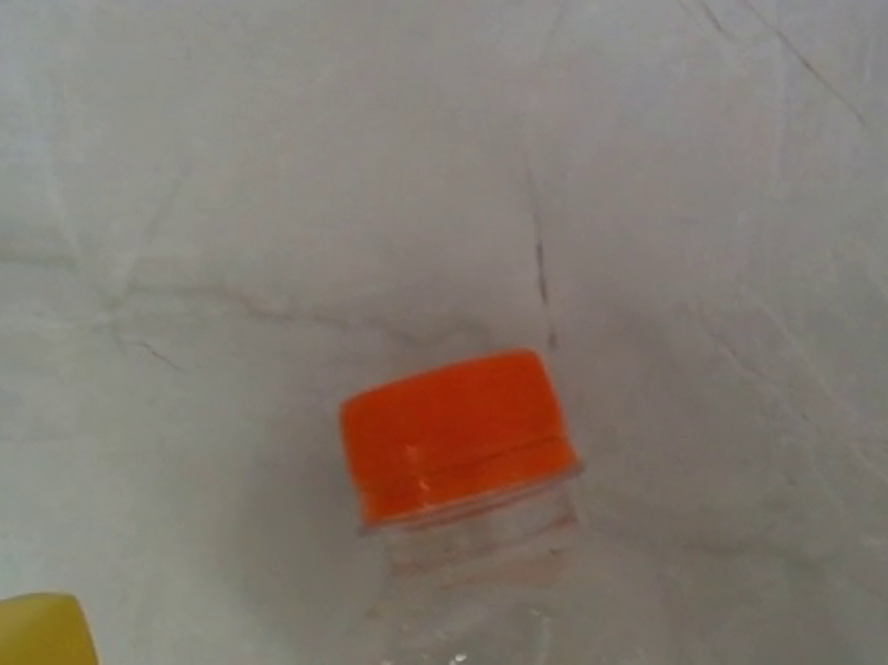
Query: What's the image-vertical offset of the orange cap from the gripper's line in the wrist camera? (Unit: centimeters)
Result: 1.4 cm up
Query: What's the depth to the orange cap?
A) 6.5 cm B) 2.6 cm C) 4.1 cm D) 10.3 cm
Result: D)
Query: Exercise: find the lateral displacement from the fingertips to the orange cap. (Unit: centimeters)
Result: 0.5 cm left
